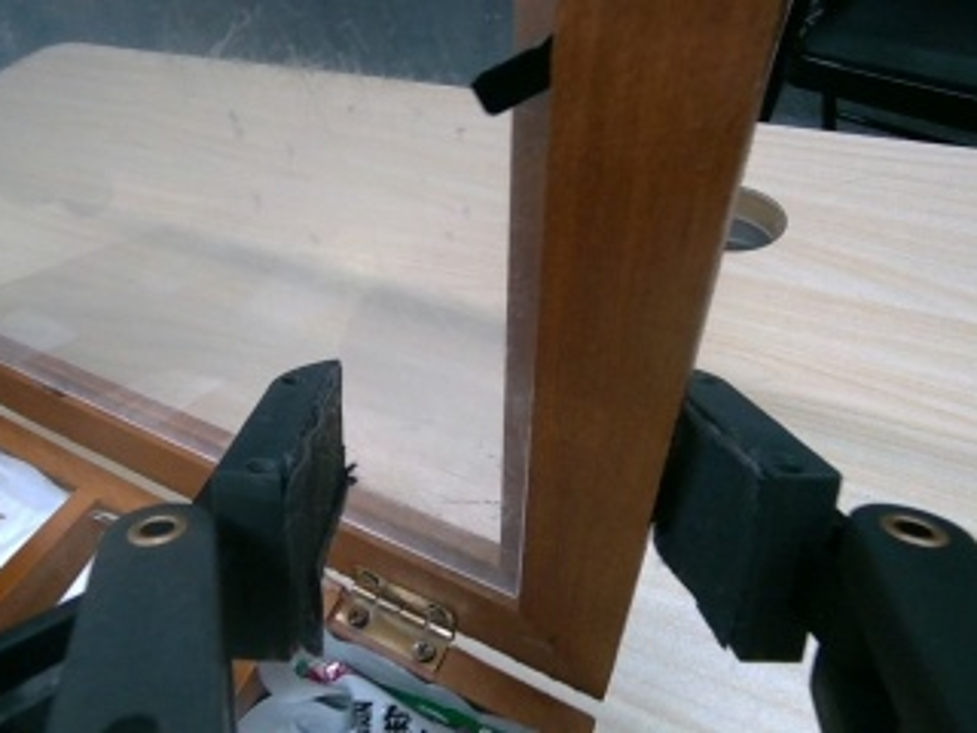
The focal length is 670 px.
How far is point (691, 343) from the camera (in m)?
0.068
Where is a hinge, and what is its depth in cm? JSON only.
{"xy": [386, 615], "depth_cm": 13.3}
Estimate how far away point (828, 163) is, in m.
0.310
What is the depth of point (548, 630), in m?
0.104
